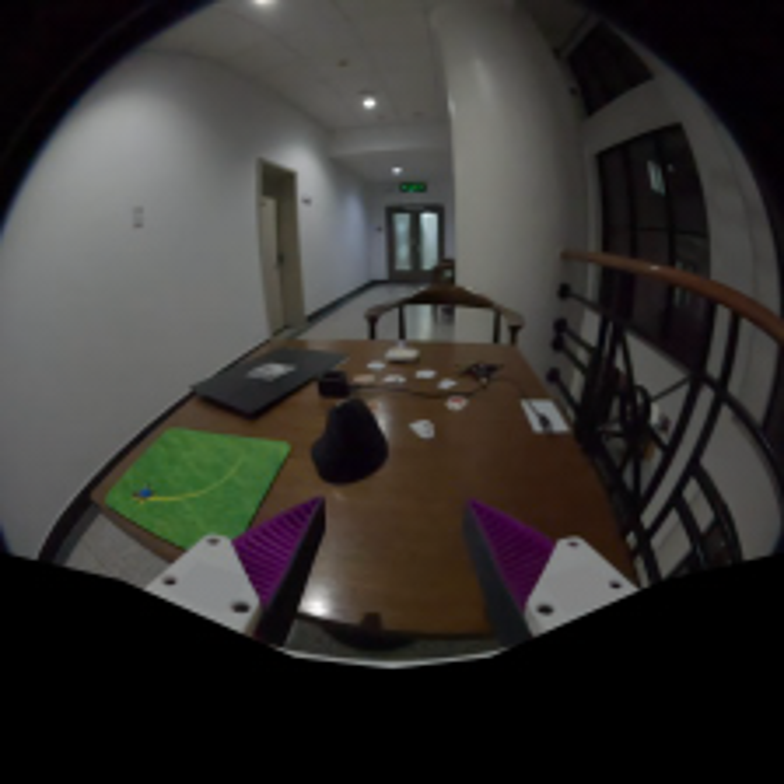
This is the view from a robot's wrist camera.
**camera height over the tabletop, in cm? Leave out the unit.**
25.1

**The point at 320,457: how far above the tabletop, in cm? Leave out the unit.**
1.8

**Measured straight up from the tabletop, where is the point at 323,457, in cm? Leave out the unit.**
1.9

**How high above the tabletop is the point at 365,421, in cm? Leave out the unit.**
5.5

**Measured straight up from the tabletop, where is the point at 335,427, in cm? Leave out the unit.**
5.6

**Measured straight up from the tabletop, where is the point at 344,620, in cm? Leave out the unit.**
0.0

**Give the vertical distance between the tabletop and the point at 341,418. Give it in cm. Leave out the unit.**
6.6

